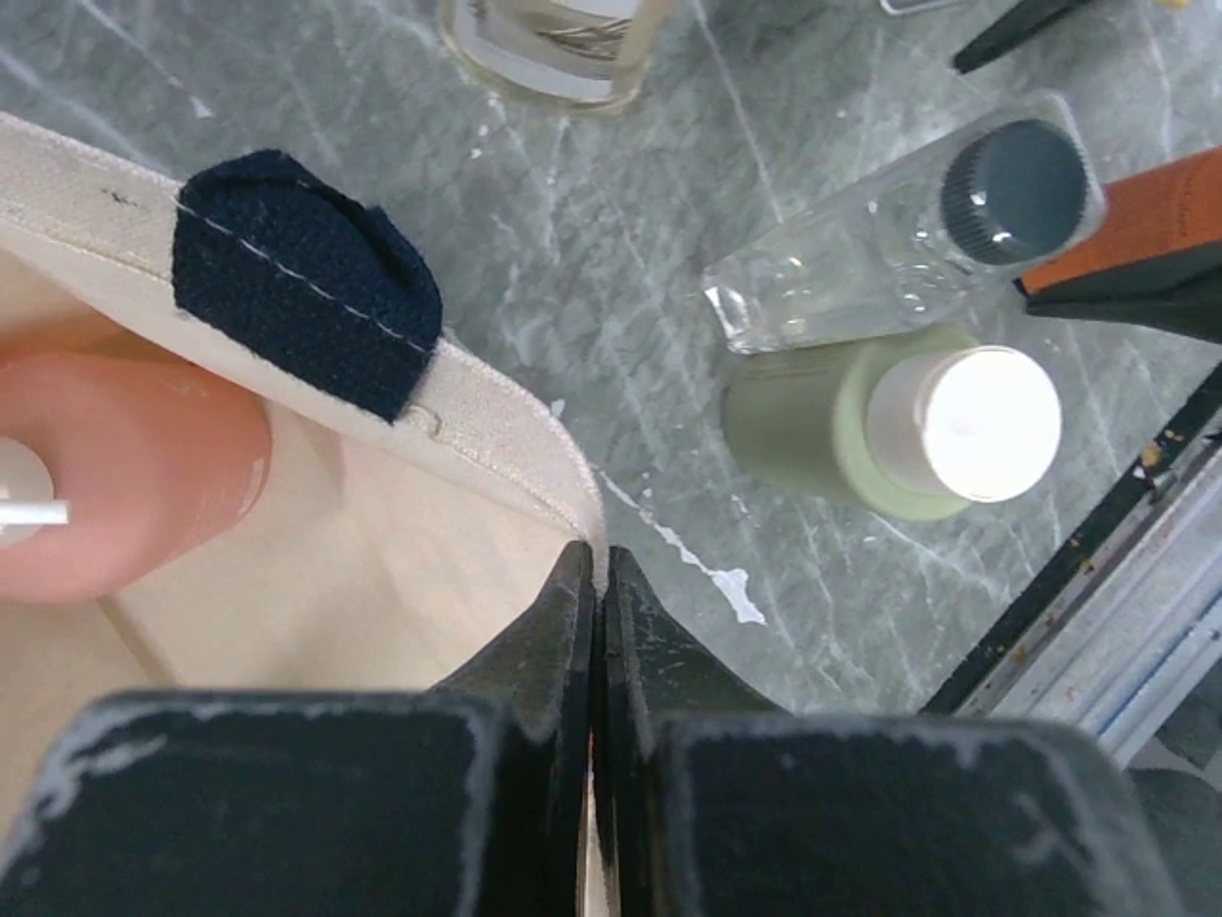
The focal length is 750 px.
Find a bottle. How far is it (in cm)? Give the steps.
Position in the image: (969, 211)
Opposite edges: (872, 176), (944, 315)
Size in the image = √((944 − 872)² + (315 − 176)²) = 157 px
True size ≈ 4.4 cm
Depth = focal length × true size ÷ size in the image = 750 × 4.4 ÷ 157 = 21.0 cm
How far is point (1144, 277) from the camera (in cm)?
19.9
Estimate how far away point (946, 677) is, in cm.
40.5
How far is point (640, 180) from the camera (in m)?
0.353
